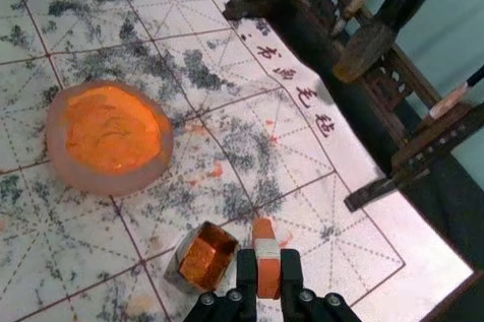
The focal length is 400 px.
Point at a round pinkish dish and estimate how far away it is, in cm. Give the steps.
Position in the image: (100, 182)
Opposite edges: (47, 138), (173, 138)
Apparent size = 173 - 47 = 126 px
Physical size ≈ 9.2 cm
Distance from the camera = focal length * physical size / apparent size = 400 * 9.2 / 126 = 29.2 cm
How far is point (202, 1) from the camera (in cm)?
46.0
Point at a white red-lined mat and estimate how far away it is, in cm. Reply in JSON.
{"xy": [434, 271], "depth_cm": 34.4}
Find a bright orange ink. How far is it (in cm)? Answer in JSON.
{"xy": [108, 130], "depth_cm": 30.7}
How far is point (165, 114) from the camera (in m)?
0.33
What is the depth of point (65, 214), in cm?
27.5
